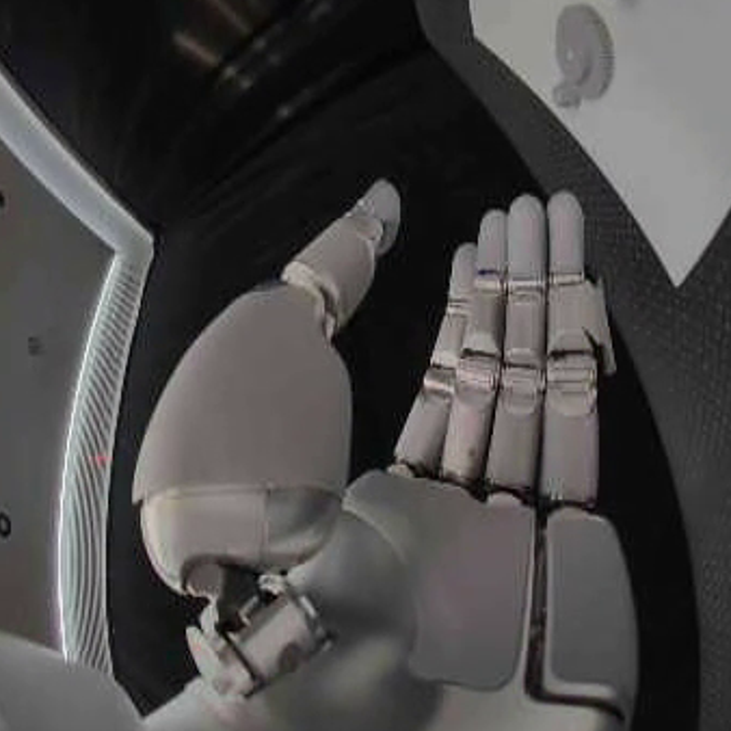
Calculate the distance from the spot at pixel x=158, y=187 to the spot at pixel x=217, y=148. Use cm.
around 42.4 cm

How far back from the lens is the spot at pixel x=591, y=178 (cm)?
around 20.3 cm

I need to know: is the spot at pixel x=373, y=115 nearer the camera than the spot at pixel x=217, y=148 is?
yes

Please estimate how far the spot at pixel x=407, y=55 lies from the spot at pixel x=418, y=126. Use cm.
around 39.4 cm

